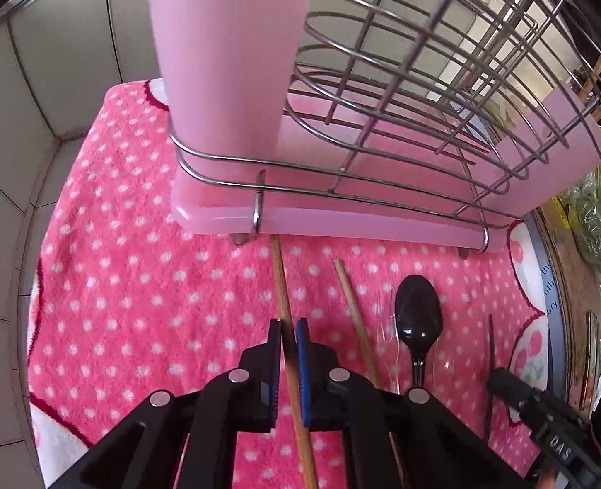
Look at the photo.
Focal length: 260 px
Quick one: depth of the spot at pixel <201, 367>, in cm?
12.2 centimeters.
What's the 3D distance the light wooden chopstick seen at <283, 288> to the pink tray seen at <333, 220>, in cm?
4.6 centimeters.
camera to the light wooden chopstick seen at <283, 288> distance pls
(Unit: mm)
137 millimeters.
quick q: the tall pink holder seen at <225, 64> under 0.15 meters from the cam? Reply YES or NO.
YES.
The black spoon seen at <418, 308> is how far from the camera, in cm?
15.8 centimeters.
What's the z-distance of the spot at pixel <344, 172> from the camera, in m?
0.120 meters.
